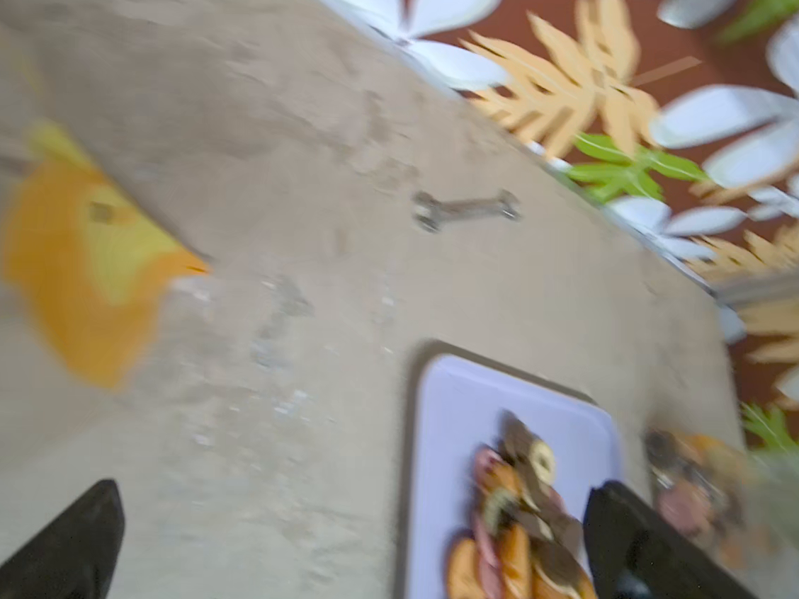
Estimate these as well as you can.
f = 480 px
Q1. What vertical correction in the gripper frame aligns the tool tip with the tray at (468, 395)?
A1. down: 18.5 cm

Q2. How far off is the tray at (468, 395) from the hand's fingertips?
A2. ~30.4 cm

